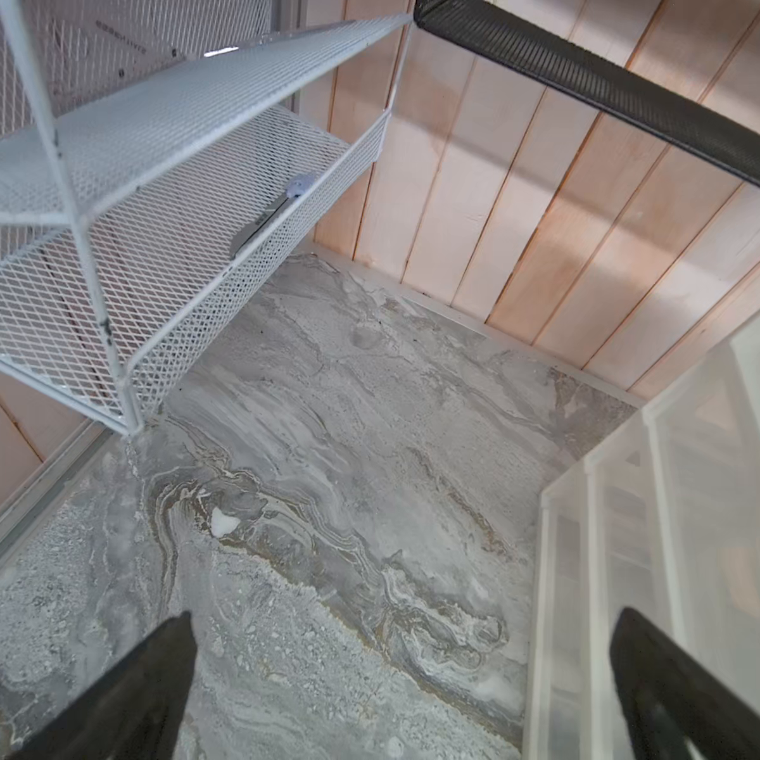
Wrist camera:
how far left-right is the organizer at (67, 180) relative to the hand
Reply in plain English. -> The side offset from the fingertips to the organizer at (67, 180) works out to 0.080 meters left.
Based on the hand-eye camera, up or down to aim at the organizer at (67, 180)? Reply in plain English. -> In my own camera frame, to point at the organizer at (67, 180) I have to go up.
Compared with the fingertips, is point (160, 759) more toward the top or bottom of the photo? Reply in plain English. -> Point (160, 759) is nearer the bottom of the photo than the fingertips.
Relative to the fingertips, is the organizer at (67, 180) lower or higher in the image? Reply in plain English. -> The organizer at (67, 180) is higher in the image.
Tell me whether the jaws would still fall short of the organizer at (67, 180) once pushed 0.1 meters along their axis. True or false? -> false
